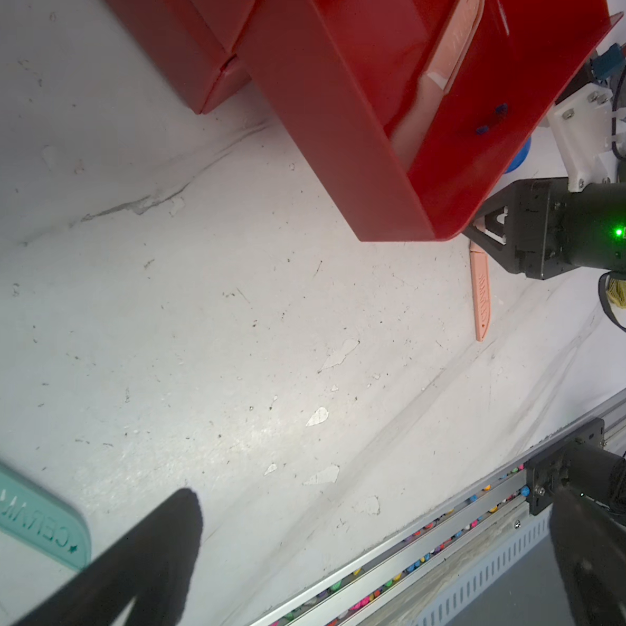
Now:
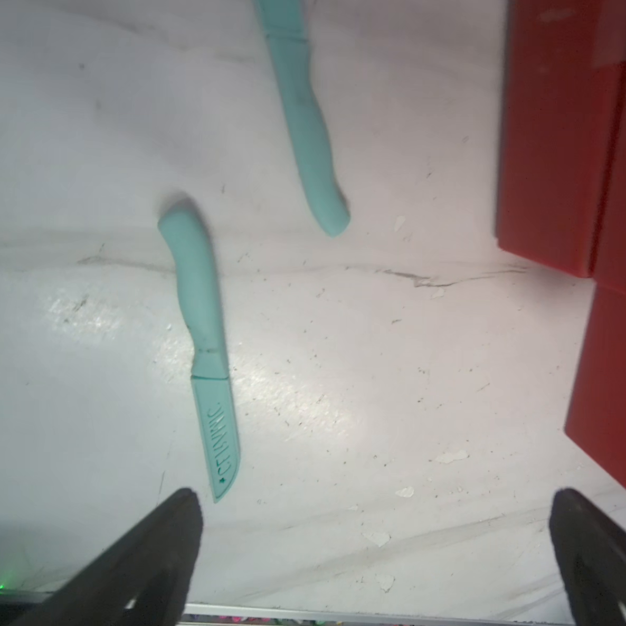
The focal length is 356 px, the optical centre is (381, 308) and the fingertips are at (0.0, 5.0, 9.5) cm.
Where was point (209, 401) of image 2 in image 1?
out of view
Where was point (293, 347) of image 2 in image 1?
[38, 365]
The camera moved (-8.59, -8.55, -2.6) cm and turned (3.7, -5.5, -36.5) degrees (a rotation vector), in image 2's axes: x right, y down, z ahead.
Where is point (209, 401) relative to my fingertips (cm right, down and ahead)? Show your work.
Same point in image 1: out of view, so can't triangulate
Estimated depth ≈ 20.4 cm
Right of the camera ≈ -9.8 cm
Down from the camera ≈ 5.0 cm
From the fingertips = (right, down, depth) - fingertips = (-9.8, 5.0, 20.4) - (0.0, 5.0, 9.5) = (-9.8, 0.0, 10.9) cm
Between the fingers? no
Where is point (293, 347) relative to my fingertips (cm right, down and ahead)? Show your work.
Same point in image 1: (38, 365)
Lens distortion: small
Corrected for the turn = (38, 365) rotated by (-3.7, 5.5, 36.5) degrees = (122, 194)
Parallax in x = 122 - 293 = -171 px
Pixels from centre = 122 - 381 = -259 px
Depth = (focal length × move right - pixels from centre × move ahead) / parallax = (356 × (-8.59) - (-259) × (-2.6)) / (-171) = (-3058.04 - 673.4) / (-171) = -3731.44 / (-171) = 21.8 cm
Right of the camera = (x - centre x) × depth / focal length = (293 - 381) × 21.8 / 356 = -5.4 cm
Down from the camera = (y - centre y) × depth / focal length = (347 - 308) × 21.8 / 356 = 2.4 cm
From the fingertips = (right, down, depth) - fingertips = (-5.4, 2.4, 21.8) - (0.0, 5.0, 9.5) = (-5.4, -2.6, 12.3) cm
Between the fingers? no
